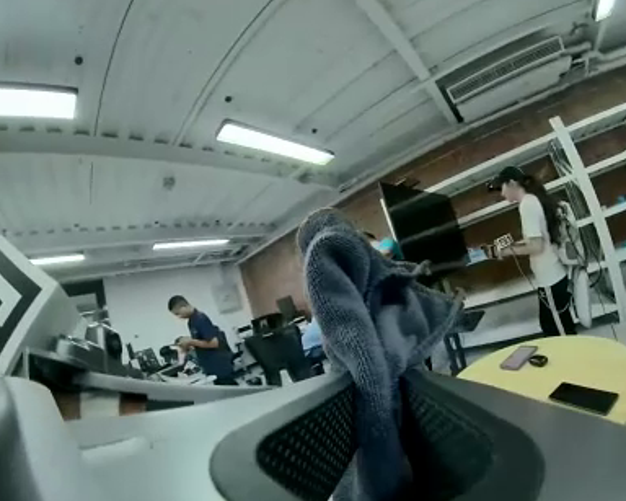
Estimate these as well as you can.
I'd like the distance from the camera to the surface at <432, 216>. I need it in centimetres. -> About 165.3 cm
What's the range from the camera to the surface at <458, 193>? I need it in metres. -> About 2.445 m
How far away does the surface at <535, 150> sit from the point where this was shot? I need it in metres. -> About 1.576 m
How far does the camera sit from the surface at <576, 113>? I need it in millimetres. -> About 1393 mm
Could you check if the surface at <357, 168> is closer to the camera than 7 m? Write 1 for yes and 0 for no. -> 1
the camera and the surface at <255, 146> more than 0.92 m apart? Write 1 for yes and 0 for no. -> 1
